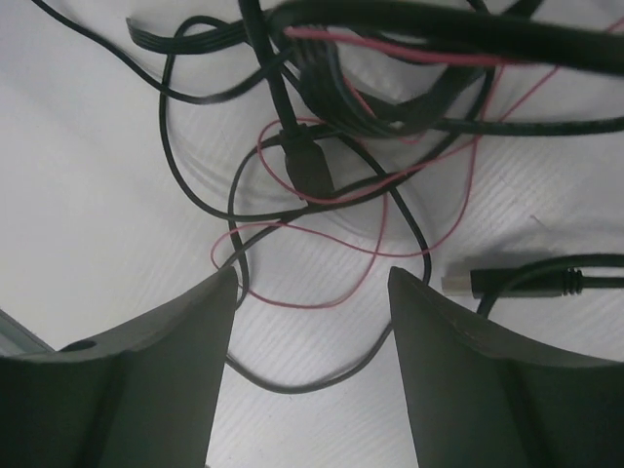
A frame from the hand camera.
1. What distance separates the spot at 99,318 from the camera, in inches? Answer in JSON.
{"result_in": 9.6}
2. Say how far the spot at 130,80 is from the spot at 99,318. (Unit: inches) Answer in JSON.
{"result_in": 5.9}
3. From the spot at 344,147, how far is the spot at 486,173, in inches? Answer in JSON.
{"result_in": 2.3}
4. Distance of the spot at 442,227 relative to the spot at 528,285, in inches? Answer in JSON.
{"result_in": 1.6}
